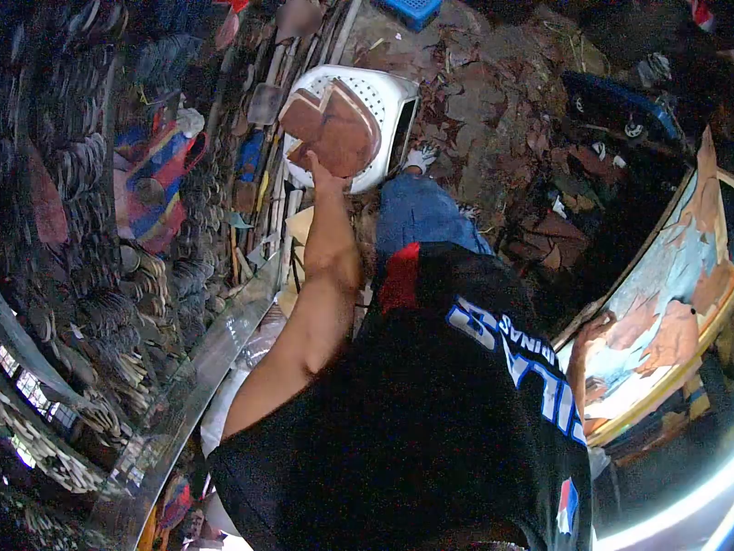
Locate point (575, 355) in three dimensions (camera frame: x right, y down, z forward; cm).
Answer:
(45.9, 17.7, 47.8)

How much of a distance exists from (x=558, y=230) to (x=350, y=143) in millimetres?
815

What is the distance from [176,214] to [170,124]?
1.017 ft

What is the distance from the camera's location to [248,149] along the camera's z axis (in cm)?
106.9

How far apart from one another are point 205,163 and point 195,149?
93mm

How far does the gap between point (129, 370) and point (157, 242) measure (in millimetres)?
427

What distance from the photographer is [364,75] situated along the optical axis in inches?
21.34

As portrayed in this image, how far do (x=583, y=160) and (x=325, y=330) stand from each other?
3.868 ft

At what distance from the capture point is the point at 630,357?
625 mm

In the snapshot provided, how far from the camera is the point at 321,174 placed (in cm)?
56.1

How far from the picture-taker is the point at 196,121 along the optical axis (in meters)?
0.709

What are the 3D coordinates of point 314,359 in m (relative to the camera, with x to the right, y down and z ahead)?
(-0.043, 0.068, 0.221)

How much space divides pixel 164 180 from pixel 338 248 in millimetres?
710

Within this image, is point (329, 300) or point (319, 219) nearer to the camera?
point (329, 300)

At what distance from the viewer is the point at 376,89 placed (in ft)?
1.804

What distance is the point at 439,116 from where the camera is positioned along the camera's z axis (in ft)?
3.458

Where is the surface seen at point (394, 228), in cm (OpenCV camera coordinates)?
(5.9, -10.0, 59.8)

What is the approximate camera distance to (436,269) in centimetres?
40.7

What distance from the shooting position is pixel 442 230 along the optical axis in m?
0.522
